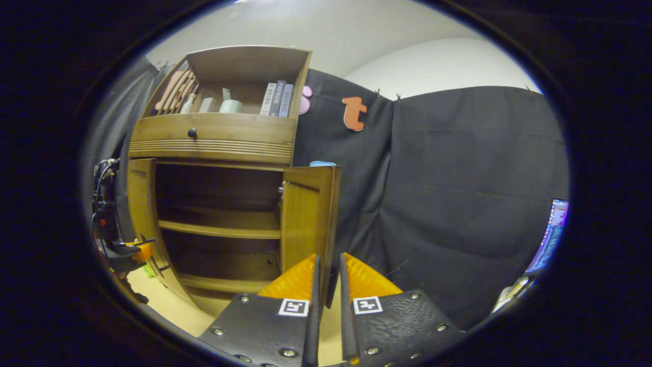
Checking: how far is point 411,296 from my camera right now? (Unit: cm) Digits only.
6.1

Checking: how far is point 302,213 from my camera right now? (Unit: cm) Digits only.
24.3

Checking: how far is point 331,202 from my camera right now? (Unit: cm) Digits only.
15.8

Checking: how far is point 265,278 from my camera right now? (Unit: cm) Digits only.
54.0

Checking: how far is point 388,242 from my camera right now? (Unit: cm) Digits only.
87.5

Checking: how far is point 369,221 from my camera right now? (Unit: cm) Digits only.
98.5

